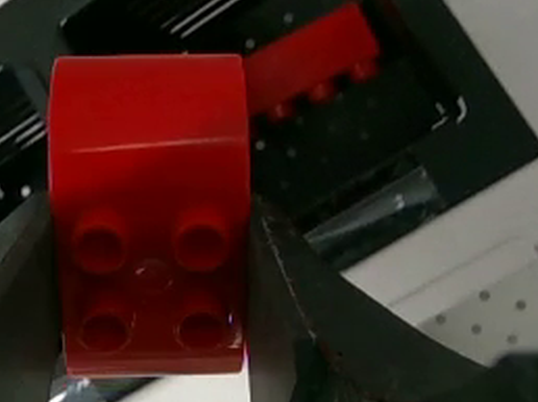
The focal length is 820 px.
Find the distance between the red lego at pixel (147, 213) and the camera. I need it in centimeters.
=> Estimated at 13 centimeters.
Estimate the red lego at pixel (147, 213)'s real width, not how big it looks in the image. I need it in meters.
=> 0.03 meters
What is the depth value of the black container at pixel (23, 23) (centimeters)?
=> Roughly 22 centimeters from the viewpoint.
